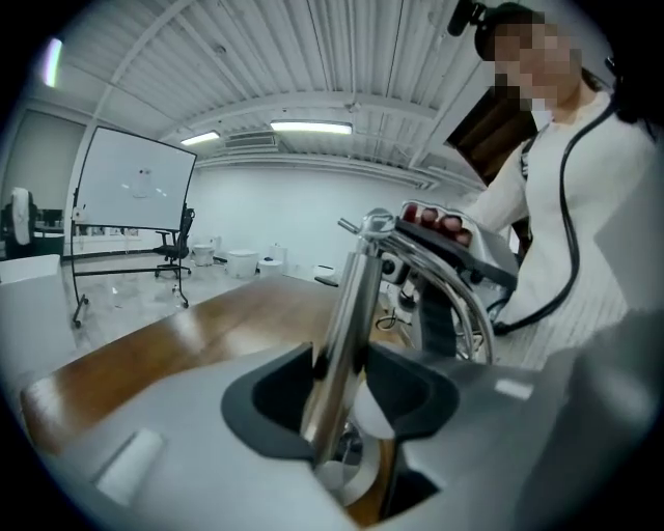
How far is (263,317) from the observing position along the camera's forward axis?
0.378m

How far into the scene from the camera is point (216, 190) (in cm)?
263.8

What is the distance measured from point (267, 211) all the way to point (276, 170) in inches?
31.76

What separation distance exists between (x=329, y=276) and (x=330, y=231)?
0.857 meters

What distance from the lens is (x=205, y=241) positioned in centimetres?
263.3

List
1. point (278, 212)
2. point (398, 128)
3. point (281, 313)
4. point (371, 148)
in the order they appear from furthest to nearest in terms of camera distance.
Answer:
point (278, 212)
point (371, 148)
point (398, 128)
point (281, 313)

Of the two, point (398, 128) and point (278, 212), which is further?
point (278, 212)

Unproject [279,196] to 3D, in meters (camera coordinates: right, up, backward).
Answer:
(-1.010, 1.250, -2.643)

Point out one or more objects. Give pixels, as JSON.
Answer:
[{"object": "upright stem", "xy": [348, 311]}]

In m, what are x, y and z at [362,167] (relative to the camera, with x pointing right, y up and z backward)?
(0.450, 1.584, -2.286)

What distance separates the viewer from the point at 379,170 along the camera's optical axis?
224.6cm

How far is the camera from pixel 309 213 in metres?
2.658

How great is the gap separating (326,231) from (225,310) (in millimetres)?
2426

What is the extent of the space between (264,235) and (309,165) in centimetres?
154.3

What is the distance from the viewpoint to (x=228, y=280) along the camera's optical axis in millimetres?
2263

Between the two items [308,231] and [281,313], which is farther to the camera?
[308,231]

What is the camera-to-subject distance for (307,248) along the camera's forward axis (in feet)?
8.911

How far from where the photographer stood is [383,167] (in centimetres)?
218.5
